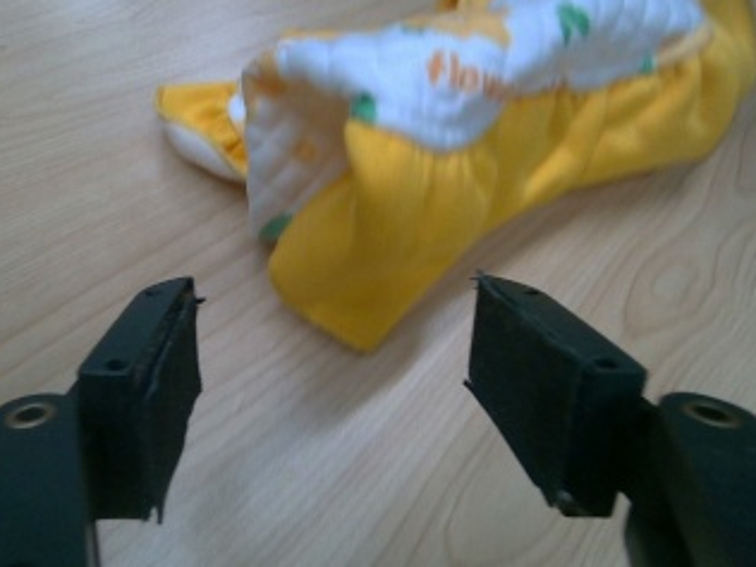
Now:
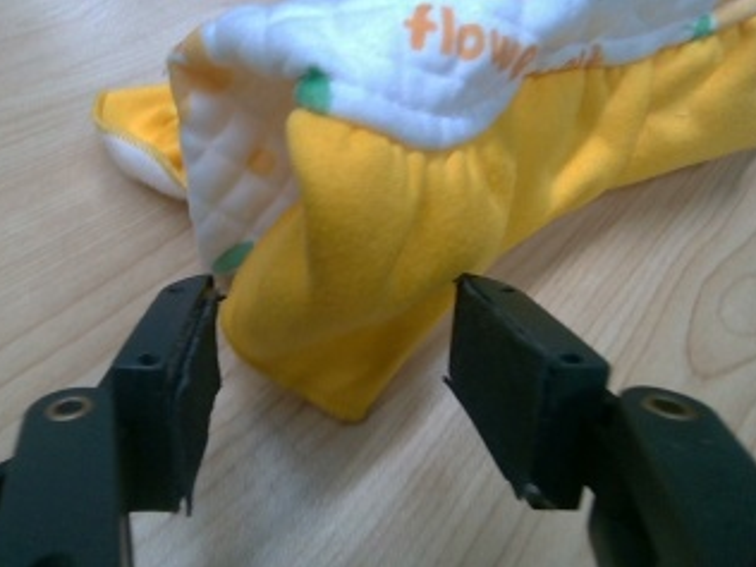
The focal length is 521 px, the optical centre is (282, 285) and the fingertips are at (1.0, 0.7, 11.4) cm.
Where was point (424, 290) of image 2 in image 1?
[427, 254]
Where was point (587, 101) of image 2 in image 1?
[556, 120]
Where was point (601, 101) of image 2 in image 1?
[568, 120]
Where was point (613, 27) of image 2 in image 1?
[574, 60]
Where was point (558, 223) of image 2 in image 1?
[531, 212]
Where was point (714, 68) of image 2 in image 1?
[655, 97]
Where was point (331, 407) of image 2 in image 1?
[350, 342]
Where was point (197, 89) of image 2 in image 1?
[261, 95]
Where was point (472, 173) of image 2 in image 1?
[465, 170]
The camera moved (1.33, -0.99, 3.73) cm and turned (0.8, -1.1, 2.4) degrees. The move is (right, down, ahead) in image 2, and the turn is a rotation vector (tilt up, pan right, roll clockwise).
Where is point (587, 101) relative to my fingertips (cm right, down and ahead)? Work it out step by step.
Same point in image 1: (556, 120)
Lens distortion: small
With the camera's turn undone = (556, 120) rotated by (-0.8, 1.1, -2.4) degrees = (561, 115)
Shift in x = 561 - 587 = -26 px
Pixels from centre = 561 - 282 = 279 px
Depth = (focal length × move right - pixels from centre × move ahead) / shift = (521 × 1.33 - 279 × 3.73) / (-26) = (692.93 - 1040.67) / (-26) = -347.74 / (-26) = 13.4 cm
Right of the camera = (x - centre x) × depth / focal length = (587 - 282) × 13.4 / 521 = 7.8 cm
Down from the camera = (y - centre y) × depth / focal length = (101 - 285) × 13.4 / 521 = -4.7 cm
Offset = (right, down, depth) - fingertips = (7.8, -4.7, 13.4) - (1.0, 0.7, 11.4) = (6.8, -5.4, 2.0) cm
If I closed now, would that point be between the fingertips? no
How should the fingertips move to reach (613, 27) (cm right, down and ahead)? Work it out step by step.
Same point in image 1: (574, 60)
Lens distortion: small
With the camera's turn undone = (574, 60) rotated by (-0.8, 1.1, -2.4) degrees = (576, 54)
Shift in x = 576 - 613 = -37 px
Pixels from centre = 576 - 282 = 294 px
Depth = (focal length × move right - pixels from centre × move ahead) / shift = (521 × 1.33 - 294 × 3.73) / (-37) = (692.93 - 1096.62) / (-37) = -403.69 / (-37) = 10.9 cm
Right of the camera = (x - centre x) × depth / focal length = (613 - 282) × 10.9 / 521 = 6.9 cm
Down from the camera = (y - centre y) × depth / focal length = (27 - 285) × 10.9 / 521 = -5.4 cm
Offset = (right, down, depth) - fingertips = (6.9, -5.4, 10.9) - (1.0, 0.7, 11.4) = (5.9, -6.1, -0.5) cm
If I closed now, would that point be between the fingertips? no
